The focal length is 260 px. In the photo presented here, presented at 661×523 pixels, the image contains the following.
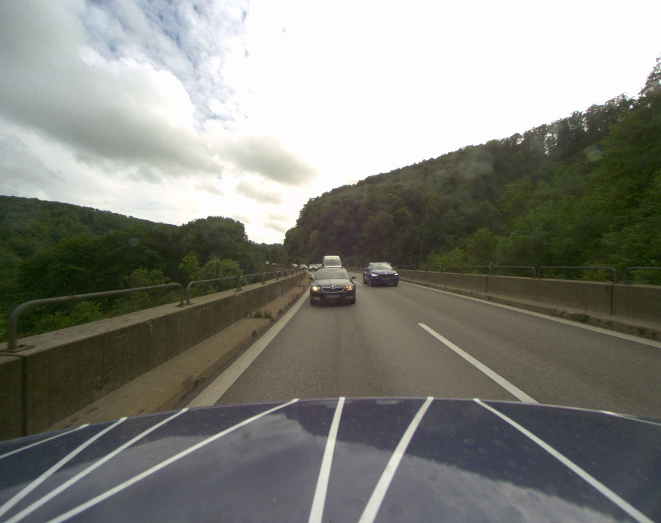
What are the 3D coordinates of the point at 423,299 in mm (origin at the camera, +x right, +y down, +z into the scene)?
(4238, 1708, 11614)

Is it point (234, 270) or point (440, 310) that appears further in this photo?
point (234, 270)

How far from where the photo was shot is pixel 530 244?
23.2 m

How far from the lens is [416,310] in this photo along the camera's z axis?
904 centimetres

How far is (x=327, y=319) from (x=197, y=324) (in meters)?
4.01

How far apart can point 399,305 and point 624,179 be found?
3183 centimetres

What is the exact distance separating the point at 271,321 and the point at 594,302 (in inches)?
324

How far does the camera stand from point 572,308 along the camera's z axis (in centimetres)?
674

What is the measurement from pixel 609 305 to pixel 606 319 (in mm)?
327

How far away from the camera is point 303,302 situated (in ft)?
38.5

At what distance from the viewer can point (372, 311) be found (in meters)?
9.13

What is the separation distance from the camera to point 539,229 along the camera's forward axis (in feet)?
73.3

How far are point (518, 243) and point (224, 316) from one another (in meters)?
26.5

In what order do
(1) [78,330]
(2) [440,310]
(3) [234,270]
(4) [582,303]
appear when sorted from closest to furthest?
(4) [582,303] → (2) [440,310] → (3) [234,270] → (1) [78,330]

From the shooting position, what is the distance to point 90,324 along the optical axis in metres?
60.6

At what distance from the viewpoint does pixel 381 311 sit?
9.16 metres

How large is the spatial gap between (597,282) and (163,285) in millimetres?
41263

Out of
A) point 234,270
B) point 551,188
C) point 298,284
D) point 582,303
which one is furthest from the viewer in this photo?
point 234,270

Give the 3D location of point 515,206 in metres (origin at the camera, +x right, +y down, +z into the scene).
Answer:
(33.27, -9.93, 45.57)

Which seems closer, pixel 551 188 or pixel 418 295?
pixel 418 295

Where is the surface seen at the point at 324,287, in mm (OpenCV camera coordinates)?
(-211, 985, 9799)

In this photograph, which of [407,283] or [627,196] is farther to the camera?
[627,196]

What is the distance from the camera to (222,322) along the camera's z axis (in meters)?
5.76
